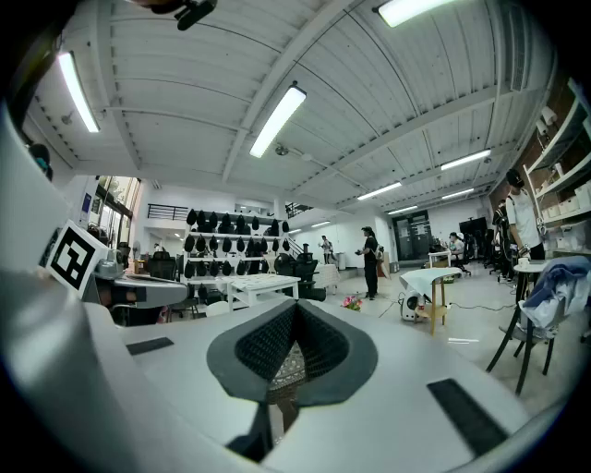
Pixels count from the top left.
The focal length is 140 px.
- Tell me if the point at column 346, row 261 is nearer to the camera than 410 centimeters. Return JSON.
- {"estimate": false}
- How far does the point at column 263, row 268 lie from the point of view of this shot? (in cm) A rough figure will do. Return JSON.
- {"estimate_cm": 264}
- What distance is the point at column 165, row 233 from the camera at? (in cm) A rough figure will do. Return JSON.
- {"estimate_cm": 561}
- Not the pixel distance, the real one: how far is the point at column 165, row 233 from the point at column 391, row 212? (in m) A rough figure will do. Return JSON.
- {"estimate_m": 10.65}
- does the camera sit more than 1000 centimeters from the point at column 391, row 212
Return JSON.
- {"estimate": false}
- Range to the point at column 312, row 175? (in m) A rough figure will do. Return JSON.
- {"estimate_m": 3.37}
